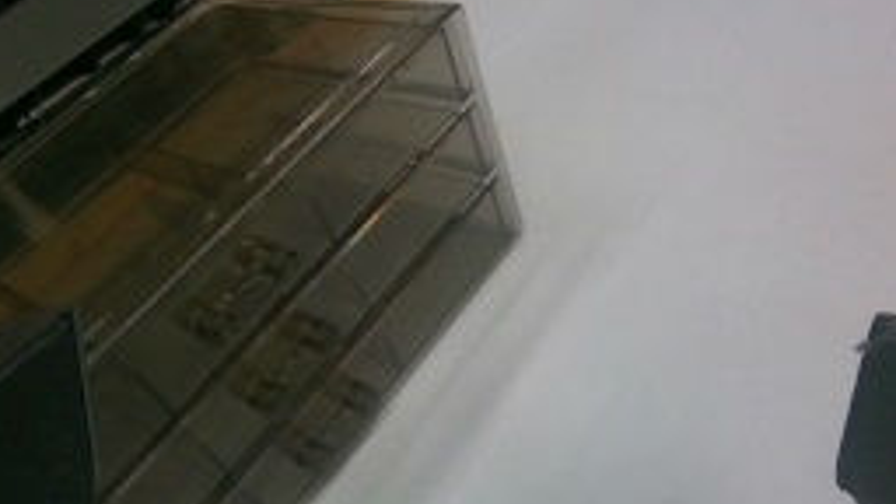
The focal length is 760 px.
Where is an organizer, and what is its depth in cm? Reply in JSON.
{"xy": [257, 211], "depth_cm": 21.5}
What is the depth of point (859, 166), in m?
0.285
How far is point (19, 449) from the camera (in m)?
0.072
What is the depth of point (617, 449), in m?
0.242
